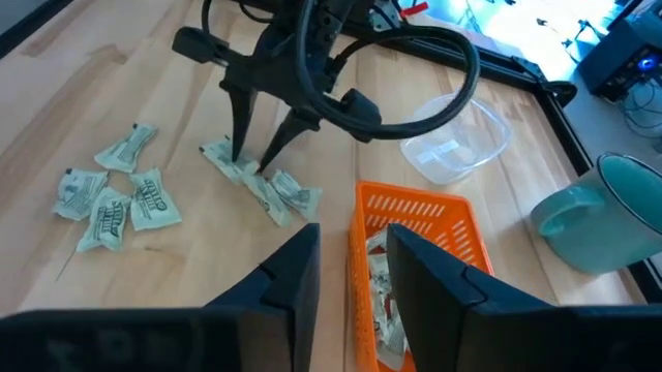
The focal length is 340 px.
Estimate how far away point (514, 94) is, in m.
0.598
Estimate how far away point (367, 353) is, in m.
0.224
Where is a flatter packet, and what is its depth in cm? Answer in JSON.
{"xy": [155, 213], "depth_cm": 27.2}
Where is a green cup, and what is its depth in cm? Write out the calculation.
Location: (596, 220)
Edges: (580, 178), (643, 259)
Span in the image = √((643 − 580)² + (259 − 178)²) = 103 px
Physical span ≈ 9.8 cm
Distance = focal length × physical span / span in the image = 340 × 9.8 / 103 = 32.3 cm
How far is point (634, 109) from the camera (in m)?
2.915
